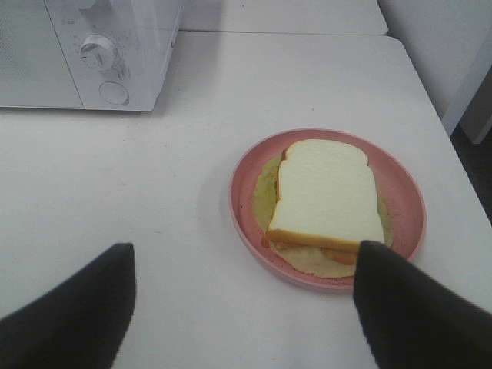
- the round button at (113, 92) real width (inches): 1.4
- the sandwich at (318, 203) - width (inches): 4.9
